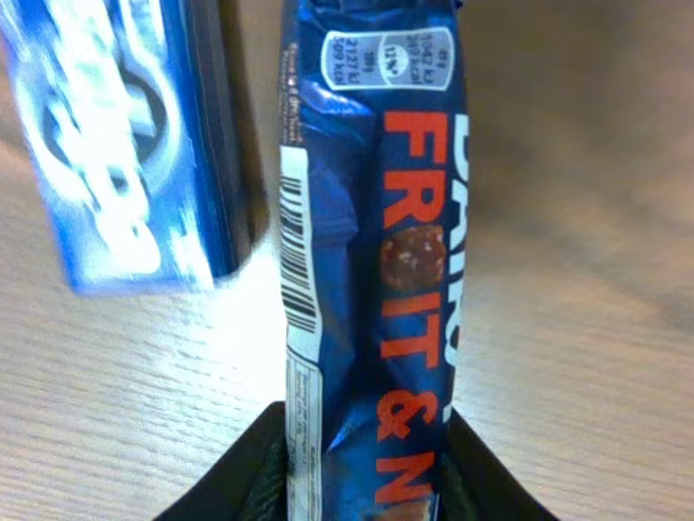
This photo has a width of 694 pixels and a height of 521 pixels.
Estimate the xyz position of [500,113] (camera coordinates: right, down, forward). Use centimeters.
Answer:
(3.7, -3.5, 11.2)

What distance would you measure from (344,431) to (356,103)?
4.7 cm

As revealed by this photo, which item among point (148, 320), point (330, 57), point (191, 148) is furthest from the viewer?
point (148, 320)

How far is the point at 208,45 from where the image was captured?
0.324ft

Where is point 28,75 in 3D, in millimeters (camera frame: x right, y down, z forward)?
(-63, -36, 93)

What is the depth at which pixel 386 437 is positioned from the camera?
7.0 centimetres

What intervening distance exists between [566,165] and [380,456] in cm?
8.5

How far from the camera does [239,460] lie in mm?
69

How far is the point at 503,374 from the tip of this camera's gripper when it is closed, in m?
0.06

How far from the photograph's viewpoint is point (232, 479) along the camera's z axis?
6.4cm

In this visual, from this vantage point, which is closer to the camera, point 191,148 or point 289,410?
point 289,410

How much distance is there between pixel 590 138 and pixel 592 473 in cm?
9.8

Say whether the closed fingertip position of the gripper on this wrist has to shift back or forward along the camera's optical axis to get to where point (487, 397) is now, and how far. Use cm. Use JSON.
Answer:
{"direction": "forward", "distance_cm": 3.8}

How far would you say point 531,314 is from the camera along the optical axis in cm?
12.6

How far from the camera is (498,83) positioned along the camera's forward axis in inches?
4.35

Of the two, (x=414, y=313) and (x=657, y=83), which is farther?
(x=657, y=83)

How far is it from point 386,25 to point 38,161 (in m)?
0.08

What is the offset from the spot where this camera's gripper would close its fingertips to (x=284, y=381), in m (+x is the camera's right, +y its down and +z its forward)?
(-0.019, 0.001, 0.040)

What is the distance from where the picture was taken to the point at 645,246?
0.12m

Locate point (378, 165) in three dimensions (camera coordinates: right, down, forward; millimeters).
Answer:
(4, -13, 63)

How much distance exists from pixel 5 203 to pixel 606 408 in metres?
0.17

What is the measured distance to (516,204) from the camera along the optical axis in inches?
4.65

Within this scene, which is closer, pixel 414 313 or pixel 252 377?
pixel 414 313

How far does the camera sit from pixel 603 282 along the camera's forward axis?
0.12 m

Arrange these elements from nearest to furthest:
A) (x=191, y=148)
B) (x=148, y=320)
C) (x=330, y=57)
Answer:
(x=330, y=57)
(x=191, y=148)
(x=148, y=320)

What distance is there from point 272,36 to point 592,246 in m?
0.10

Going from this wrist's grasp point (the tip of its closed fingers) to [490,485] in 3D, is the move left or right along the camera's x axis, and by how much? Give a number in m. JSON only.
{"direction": "right", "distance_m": 0.018}
